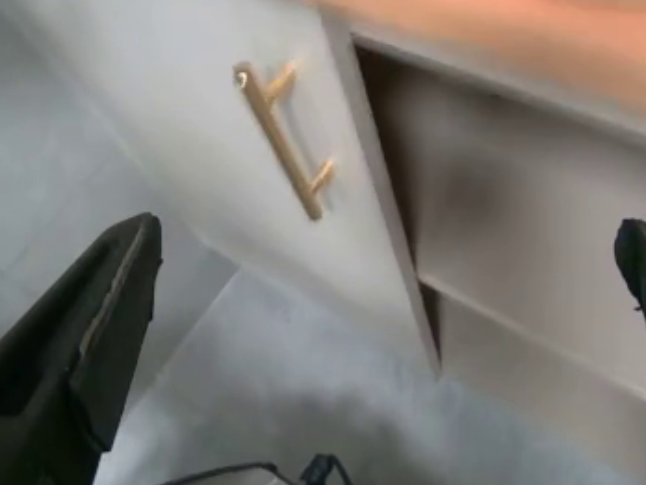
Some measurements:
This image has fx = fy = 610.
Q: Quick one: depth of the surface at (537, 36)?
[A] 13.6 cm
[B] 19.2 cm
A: [B]
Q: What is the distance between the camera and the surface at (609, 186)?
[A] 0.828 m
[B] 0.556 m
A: [B]
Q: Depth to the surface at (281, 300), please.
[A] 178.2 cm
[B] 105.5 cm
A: [B]
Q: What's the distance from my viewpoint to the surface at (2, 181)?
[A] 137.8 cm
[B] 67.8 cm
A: [B]
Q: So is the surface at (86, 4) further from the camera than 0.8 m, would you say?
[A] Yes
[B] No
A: [B]
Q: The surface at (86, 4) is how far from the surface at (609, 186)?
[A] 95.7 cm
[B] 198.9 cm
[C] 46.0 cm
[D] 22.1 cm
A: [C]
